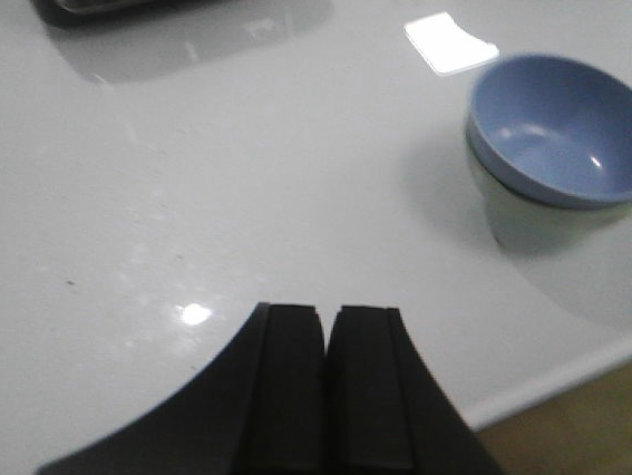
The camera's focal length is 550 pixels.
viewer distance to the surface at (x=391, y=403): 84 mm
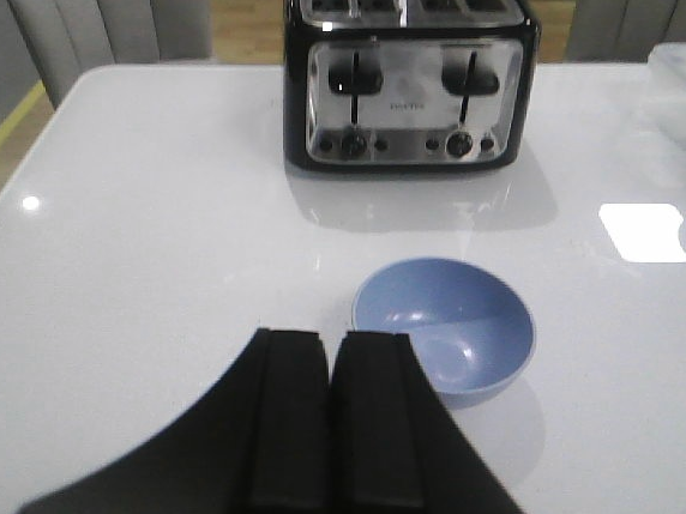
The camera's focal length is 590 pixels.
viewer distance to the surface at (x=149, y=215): 609 mm
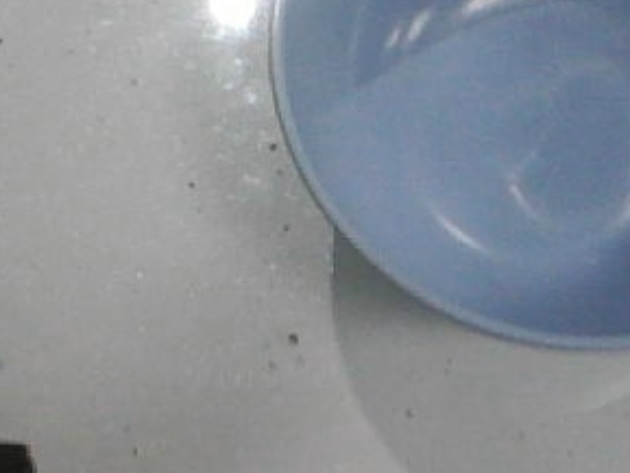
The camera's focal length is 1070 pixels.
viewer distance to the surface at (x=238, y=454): 266 mm
